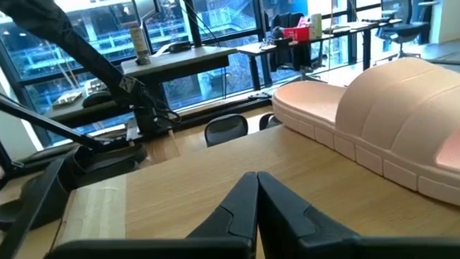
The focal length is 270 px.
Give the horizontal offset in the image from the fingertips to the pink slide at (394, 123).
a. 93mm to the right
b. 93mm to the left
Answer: a.
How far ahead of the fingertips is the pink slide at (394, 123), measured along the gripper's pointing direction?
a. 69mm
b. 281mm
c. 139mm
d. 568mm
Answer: a.
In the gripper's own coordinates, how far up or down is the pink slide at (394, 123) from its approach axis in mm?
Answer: 3mm up
